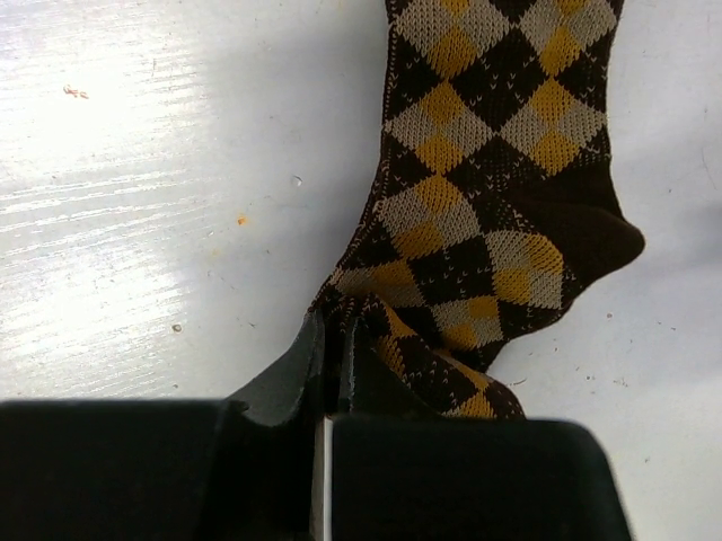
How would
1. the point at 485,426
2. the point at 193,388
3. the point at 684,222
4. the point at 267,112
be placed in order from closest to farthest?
the point at 485,426 → the point at 267,112 → the point at 193,388 → the point at 684,222

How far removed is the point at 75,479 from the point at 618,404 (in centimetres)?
24.0

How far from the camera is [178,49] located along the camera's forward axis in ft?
0.400

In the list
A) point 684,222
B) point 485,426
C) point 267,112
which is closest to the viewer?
point 485,426

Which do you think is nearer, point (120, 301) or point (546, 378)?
point (120, 301)

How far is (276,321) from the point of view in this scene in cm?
15.7

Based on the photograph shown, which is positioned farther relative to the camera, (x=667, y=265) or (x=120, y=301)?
(x=667, y=265)

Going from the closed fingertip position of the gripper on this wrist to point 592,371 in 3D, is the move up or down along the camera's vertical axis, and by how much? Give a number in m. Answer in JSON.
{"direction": "down", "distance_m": 0.028}

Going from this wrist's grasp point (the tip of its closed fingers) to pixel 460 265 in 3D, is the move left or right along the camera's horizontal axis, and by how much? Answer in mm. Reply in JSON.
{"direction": "right", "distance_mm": 40}

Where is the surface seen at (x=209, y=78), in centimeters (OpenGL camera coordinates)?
(-4.3, 5.6, -12.6)

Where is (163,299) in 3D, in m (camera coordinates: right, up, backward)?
(-0.065, -0.009, -0.145)

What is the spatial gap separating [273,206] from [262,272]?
0.023 m

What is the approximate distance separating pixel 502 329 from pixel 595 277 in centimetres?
3.6

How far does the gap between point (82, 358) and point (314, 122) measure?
109mm

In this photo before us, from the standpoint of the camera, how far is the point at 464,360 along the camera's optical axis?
171mm

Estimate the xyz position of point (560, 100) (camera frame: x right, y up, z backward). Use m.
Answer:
(0.067, 0.057, -0.146)

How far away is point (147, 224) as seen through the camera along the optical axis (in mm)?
136

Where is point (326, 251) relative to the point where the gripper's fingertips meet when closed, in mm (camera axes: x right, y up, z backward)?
(-5, 25, -3)

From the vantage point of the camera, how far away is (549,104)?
14.5cm

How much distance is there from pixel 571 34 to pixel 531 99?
0.88 inches

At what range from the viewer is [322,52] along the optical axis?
130 mm

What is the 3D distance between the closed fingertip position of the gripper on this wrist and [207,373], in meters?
0.053

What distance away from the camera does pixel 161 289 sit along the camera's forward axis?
5.67 inches

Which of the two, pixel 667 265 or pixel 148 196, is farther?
pixel 667 265

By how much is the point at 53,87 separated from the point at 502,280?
145 mm

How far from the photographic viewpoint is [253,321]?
0.509 ft

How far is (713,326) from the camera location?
21.0cm
